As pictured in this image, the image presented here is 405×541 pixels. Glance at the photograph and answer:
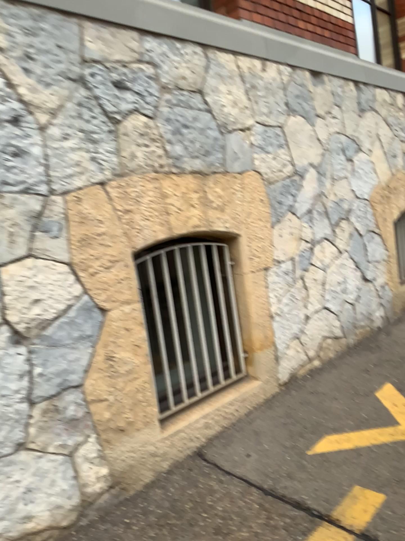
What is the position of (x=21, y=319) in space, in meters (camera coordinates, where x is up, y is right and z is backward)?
(-0.23, -0.77, -1.89)

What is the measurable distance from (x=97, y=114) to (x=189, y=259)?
3.25 feet

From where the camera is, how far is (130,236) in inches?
91.1

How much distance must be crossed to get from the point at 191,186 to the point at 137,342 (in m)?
0.97

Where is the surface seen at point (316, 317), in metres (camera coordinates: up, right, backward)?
(-0.42, 0.91, -3.52)

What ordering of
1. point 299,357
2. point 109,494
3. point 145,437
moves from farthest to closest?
point 299,357
point 145,437
point 109,494

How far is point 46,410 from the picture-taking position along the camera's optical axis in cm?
196

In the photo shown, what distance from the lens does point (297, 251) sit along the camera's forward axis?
11.0ft

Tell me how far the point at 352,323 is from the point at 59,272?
2.80 meters

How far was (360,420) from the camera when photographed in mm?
2578

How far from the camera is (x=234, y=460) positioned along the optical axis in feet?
7.71

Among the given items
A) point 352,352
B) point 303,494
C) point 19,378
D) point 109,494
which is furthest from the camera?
point 352,352

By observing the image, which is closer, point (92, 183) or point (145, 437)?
point (92, 183)

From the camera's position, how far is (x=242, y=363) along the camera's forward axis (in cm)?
307

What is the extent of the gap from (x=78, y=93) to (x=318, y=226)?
85.5 inches

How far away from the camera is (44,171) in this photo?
1.99 metres

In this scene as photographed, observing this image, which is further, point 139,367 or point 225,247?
point 225,247

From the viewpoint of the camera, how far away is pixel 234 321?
9.87 feet

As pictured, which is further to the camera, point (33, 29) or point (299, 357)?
point (299, 357)

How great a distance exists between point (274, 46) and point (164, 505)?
118 inches

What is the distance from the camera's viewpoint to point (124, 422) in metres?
2.24

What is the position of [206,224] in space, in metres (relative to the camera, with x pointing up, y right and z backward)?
(0.25, 0.03, -2.71)

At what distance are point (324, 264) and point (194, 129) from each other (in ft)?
5.39
